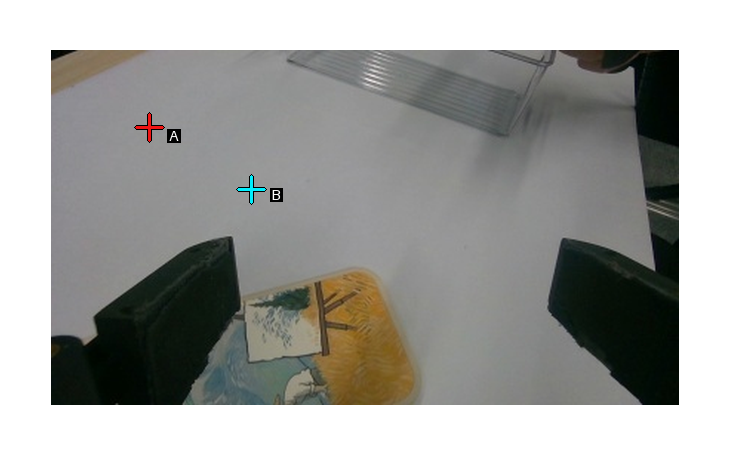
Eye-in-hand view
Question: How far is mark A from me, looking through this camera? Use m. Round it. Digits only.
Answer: 0.27

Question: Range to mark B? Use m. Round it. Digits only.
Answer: 0.24

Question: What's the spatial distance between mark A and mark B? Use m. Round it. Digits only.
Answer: 0.12

